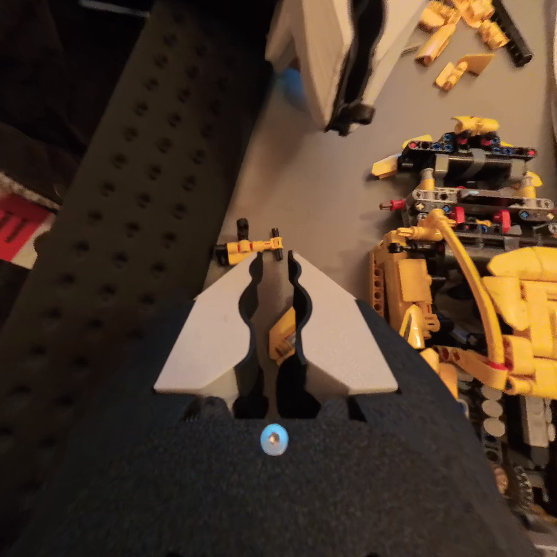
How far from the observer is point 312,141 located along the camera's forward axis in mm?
190

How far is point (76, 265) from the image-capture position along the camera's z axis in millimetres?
144

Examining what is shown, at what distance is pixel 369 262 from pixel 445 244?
0.049 m

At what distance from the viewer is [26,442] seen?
126mm

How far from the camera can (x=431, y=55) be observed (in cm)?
19.4

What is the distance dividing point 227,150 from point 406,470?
0.630ft

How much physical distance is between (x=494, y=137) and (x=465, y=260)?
0.113 metres

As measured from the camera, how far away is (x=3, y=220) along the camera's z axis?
19.5cm

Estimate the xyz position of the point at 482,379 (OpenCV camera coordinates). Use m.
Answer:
(0.085, 0.042, 0.097)

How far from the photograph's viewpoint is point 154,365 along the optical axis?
0.228ft

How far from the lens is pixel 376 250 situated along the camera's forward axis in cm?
15.9

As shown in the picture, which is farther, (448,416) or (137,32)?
(137,32)

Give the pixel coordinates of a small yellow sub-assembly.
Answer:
(250, 246)

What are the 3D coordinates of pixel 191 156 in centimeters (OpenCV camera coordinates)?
(-6.1, -8.5, 16.4)

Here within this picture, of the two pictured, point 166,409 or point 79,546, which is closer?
point 79,546

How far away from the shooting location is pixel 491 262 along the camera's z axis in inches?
3.97

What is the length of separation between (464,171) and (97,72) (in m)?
0.309

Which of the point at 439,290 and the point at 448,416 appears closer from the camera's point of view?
the point at 448,416

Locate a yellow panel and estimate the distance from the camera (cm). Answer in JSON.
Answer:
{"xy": [283, 337], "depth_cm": 15.4}
